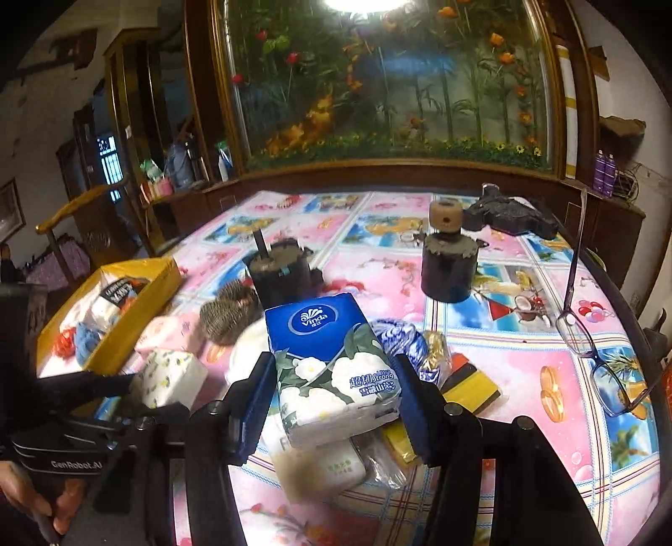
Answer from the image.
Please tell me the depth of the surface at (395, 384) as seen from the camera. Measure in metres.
0.10
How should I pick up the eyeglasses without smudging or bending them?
Lift them gently by the frame, keeping fingers off the lenses and not pulling on the arms.
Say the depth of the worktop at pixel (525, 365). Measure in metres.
0.16
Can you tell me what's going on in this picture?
A black gripper holds a blue and white Vinda tissue pack over a cluttered table with a colourful patterned cloth, with a yellow box, eyeglasses and dark cylindrical parts around it and a large floral glass panel behind.
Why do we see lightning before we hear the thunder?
Light travels through air far faster than sound does, so the flash reaches us first.
